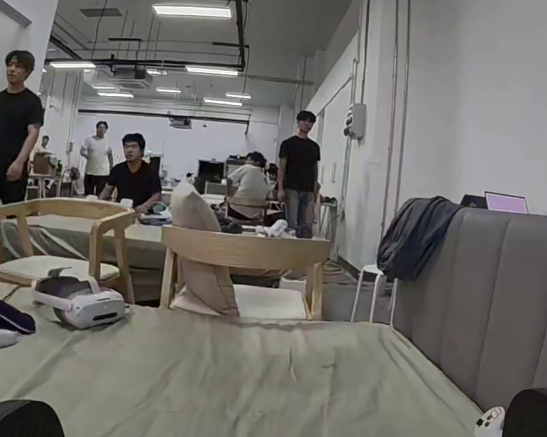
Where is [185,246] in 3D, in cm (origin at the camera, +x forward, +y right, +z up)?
(112.4, -26.1, -8.3)

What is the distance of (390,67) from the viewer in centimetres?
372.3

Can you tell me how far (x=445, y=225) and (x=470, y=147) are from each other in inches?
101.98

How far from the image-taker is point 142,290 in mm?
2077

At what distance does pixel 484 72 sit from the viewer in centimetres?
276.8

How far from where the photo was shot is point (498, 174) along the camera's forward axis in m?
2.592

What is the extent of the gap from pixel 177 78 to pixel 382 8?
478.8 cm

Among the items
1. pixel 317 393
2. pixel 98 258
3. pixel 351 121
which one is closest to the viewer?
pixel 317 393

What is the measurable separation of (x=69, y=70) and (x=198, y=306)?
314.05 inches

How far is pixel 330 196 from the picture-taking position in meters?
5.468

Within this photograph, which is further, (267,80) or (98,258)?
(267,80)

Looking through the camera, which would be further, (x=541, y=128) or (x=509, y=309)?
(x=541, y=128)

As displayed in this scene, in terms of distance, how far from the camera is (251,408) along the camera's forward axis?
0.614m

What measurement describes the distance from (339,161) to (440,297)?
14.441ft

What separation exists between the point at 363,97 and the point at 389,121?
590mm

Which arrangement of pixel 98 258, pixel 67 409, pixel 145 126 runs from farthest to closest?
pixel 145 126
pixel 98 258
pixel 67 409

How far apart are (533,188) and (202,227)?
2.174 m

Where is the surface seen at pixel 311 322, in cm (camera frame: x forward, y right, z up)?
(111.4, 11.0, -30.8)

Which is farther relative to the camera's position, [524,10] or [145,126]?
[145,126]

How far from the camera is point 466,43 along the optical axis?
3046mm

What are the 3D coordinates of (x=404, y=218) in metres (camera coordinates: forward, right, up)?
(1.016, 0.357, -0.001)

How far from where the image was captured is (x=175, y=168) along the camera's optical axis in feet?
23.983

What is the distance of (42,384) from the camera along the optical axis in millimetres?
564
